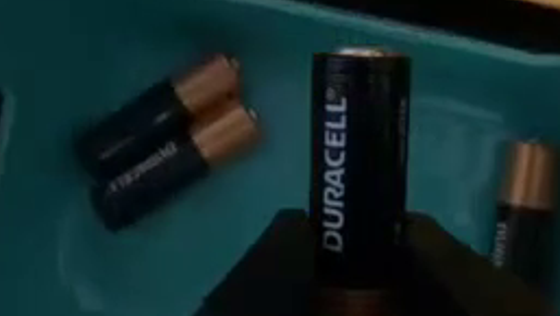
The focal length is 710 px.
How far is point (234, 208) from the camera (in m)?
0.19
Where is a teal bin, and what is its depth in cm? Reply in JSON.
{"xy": [33, 299], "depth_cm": 18.6}
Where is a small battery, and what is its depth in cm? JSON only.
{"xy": [160, 114], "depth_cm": 18.7}
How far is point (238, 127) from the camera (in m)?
0.19
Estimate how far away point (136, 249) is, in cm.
19.7
